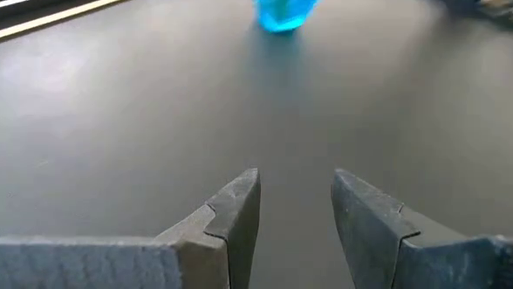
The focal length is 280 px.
[request] how far away is the blue vase located at 289,0 from the camera in this shot
[reply] About 12.6 inches.
